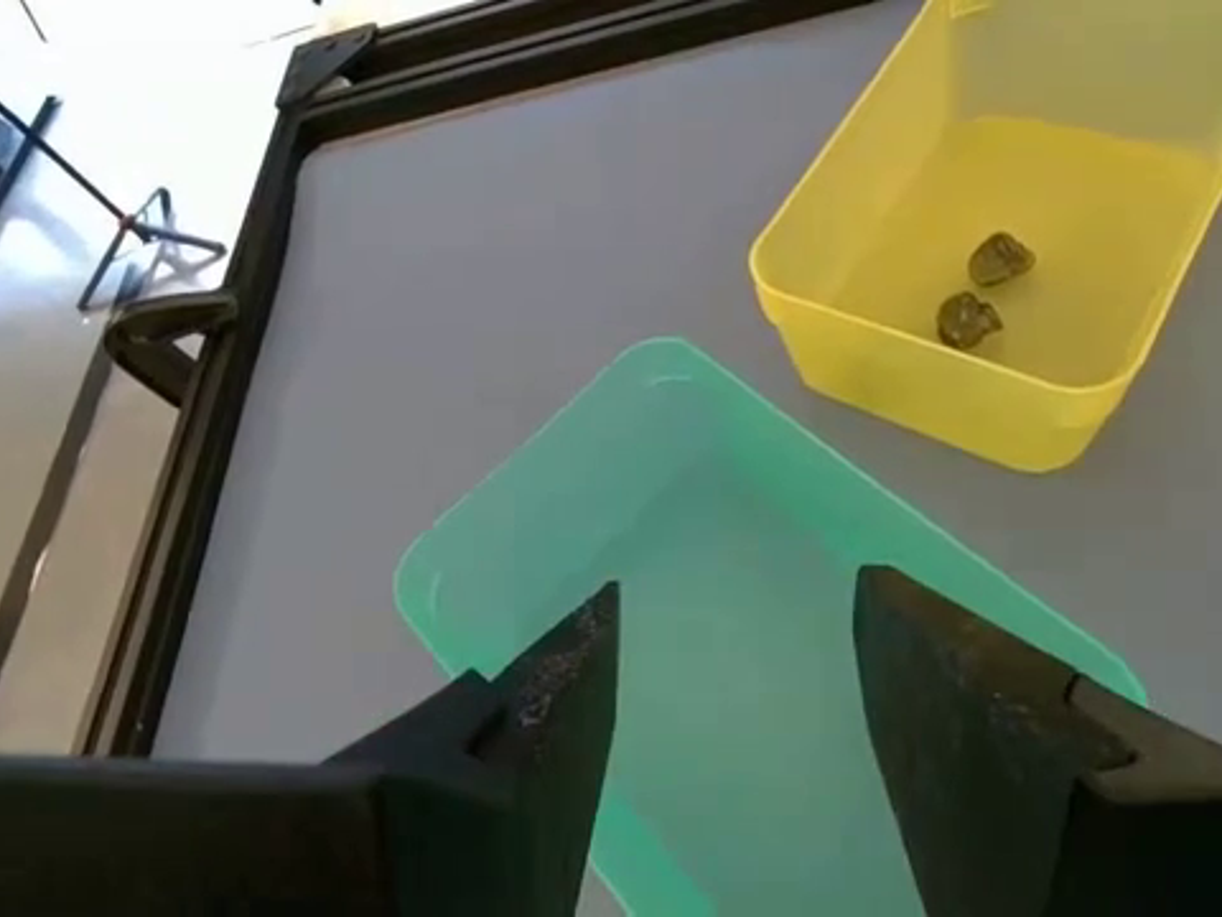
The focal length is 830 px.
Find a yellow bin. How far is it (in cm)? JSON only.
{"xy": [1052, 123], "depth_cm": 35.5}
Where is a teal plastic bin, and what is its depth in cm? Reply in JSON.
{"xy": [673, 492], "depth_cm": 31.9}
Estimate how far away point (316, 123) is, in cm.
49.9
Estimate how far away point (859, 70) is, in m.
0.41
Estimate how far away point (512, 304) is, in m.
0.40
